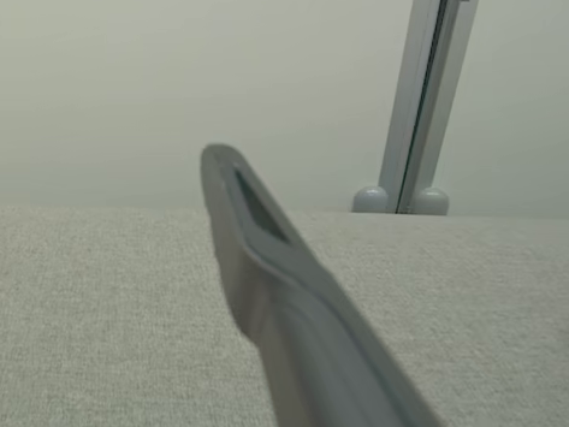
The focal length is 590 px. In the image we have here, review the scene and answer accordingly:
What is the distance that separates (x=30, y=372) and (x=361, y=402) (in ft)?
0.81

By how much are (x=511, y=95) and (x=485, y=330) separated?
0.45 metres

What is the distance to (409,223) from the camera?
0.47 meters

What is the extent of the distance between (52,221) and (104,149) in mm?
289

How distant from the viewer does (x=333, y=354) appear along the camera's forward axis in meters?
0.07

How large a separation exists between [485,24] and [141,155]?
0.40m

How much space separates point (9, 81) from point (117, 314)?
0.42 meters

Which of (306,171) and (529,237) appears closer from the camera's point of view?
(529,237)

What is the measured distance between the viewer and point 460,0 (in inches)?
26.64

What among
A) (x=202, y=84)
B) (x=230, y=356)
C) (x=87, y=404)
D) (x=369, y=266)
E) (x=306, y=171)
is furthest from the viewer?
(x=306, y=171)

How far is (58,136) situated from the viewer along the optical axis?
659mm

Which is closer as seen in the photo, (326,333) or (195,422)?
(326,333)

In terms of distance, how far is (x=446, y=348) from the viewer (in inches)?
13.37

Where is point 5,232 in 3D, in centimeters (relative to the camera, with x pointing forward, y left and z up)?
(38.3, 18.9, -1.7)

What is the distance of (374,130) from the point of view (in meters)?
0.73

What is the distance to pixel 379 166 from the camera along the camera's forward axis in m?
0.76

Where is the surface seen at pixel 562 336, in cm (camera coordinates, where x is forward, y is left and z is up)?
(36.1, -13.6, -6.0)

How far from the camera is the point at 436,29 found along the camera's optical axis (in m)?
0.70

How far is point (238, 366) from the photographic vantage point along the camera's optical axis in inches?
11.87

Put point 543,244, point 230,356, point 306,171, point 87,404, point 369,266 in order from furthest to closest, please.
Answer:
1. point 306,171
2. point 543,244
3. point 369,266
4. point 230,356
5. point 87,404

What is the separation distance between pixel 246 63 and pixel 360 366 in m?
0.62

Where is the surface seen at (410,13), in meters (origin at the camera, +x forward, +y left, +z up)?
(0.671, -0.135, 0.215)

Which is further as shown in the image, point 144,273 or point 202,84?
point 202,84
